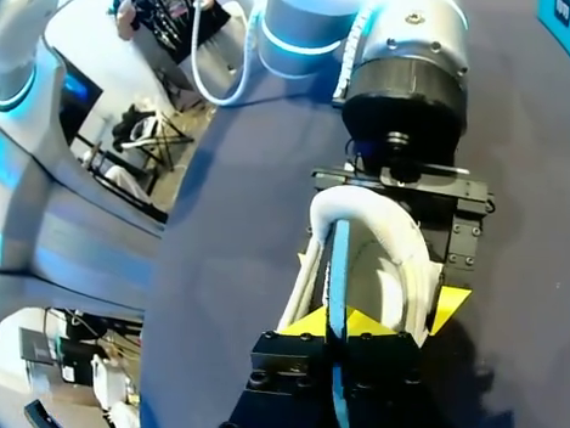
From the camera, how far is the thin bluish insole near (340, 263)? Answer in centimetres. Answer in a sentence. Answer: The distance from the camera to the thin bluish insole near (340, 263) is 10.1 cm.
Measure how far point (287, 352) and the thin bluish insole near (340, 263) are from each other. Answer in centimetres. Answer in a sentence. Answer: Between point (287, 352) and the thin bluish insole near (340, 263), the distance is 4.2 cm.
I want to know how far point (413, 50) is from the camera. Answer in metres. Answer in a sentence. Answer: The distance from the camera to point (413, 50) is 0.143 m.
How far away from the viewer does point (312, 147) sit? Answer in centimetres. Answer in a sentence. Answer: The estimated depth of point (312, 147) from the camera is 29.2 cm.
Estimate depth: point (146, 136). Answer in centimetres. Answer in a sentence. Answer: The distance between the lens and point (146, 136) is 181.0 cm.
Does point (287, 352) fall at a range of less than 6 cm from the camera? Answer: No
